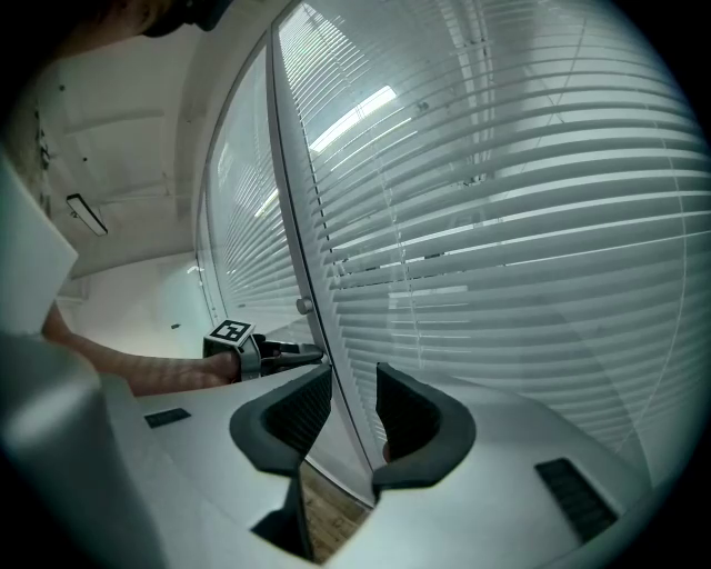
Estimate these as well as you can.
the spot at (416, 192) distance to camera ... 7.2 inches.
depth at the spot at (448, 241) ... 6.9 inches.
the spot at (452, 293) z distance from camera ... 7.2 inches.
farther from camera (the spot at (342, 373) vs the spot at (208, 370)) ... The spot at (342, 373).
